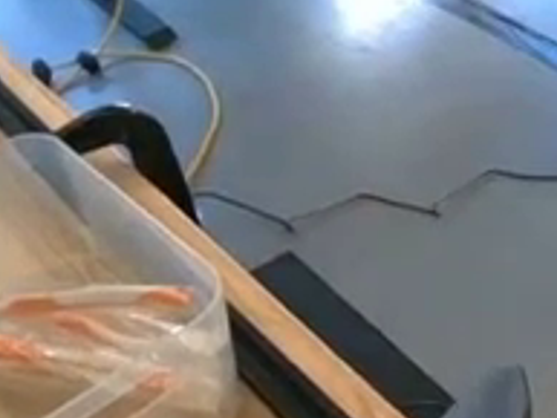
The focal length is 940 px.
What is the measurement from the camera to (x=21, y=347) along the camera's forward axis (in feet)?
1.578

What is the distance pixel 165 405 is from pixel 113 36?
2.353 meters

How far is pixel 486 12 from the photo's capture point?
248.8 centimetres

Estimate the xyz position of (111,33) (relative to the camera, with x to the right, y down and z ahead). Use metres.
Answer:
(-0.428, -0.473, 2.692)

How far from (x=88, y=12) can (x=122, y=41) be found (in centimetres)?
22.7

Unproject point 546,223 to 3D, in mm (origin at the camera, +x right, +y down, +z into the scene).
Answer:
(531, 28, 1788)

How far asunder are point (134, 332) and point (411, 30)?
6.971 feet

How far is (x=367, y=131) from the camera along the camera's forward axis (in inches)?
84.76

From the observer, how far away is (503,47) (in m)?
2.328

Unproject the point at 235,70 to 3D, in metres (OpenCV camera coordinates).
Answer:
(-0.094, -0.350, 2.462)

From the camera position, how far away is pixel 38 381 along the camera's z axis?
0.484m

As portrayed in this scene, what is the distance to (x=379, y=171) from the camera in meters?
2.029

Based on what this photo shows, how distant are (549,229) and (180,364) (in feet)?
4.819

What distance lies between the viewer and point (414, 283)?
1.742 meters

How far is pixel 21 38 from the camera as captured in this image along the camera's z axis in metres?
2.770

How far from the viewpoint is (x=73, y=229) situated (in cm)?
59.3
